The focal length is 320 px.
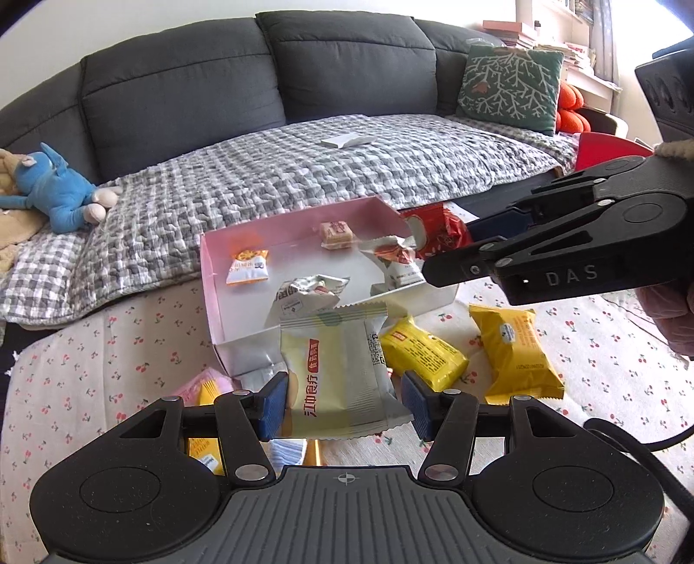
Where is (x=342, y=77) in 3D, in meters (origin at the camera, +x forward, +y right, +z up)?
(0.817, -0.015, 0.676)

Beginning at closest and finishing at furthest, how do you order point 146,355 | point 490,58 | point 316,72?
point 146,355 → point 316,72 → point 490,58

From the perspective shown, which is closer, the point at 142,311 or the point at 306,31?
the point at 142,311

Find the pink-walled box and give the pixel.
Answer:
[208,282]

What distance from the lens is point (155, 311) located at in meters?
0.36

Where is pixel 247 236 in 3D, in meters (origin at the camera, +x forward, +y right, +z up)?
(0.407, -0.133, 0.084)

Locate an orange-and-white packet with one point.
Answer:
(247, 270)

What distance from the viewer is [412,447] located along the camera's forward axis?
8.86 inches

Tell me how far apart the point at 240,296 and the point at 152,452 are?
0.31 m

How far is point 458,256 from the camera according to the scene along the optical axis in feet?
0.52

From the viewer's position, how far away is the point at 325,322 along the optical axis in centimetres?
15.9

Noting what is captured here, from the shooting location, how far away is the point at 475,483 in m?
0.06

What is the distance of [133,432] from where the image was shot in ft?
0.23

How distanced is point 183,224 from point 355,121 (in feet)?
2.03

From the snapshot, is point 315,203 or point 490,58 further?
point 490,58

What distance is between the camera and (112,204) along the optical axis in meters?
0.51

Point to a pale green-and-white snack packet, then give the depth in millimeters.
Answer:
(336, 368), 140 millimeters

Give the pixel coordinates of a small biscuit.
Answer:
(334, 234)

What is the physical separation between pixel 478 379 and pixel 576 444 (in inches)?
8.66

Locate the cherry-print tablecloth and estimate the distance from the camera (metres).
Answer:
(87, 373), 0.279 metres

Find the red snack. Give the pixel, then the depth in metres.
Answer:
(434, 231), 0.178 metres

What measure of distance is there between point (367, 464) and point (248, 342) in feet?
0.45

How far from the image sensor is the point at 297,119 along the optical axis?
0.86 m
